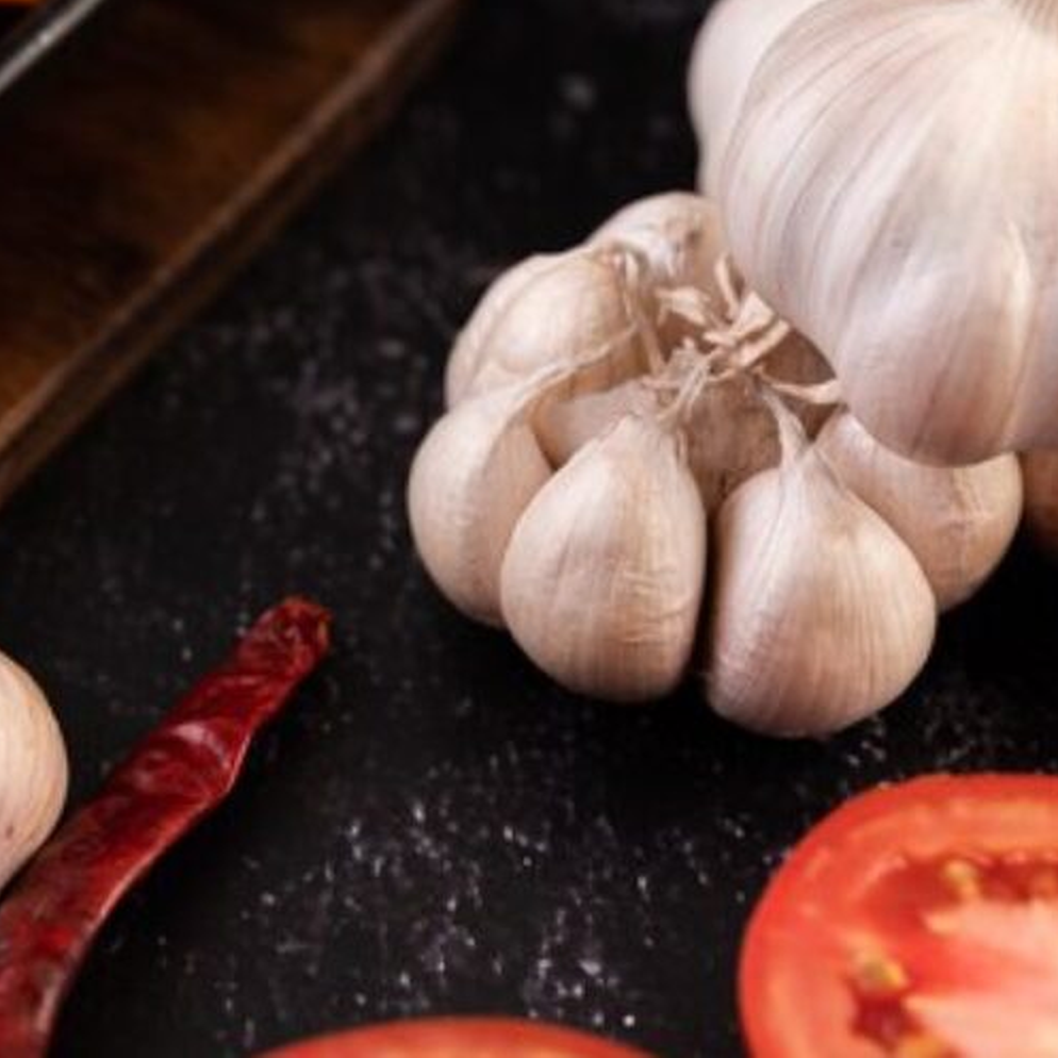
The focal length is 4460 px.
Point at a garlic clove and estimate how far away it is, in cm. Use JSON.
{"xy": [812, 605], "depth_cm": 43.6}
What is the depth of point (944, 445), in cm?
43.1
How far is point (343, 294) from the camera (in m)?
0.515
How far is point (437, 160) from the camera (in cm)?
53.8
